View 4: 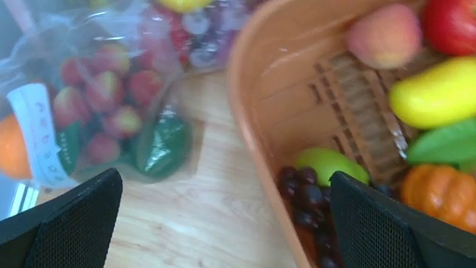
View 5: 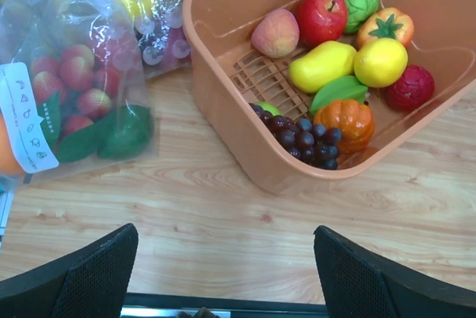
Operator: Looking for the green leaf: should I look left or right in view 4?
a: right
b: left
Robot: a
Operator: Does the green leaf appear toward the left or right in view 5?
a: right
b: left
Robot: b
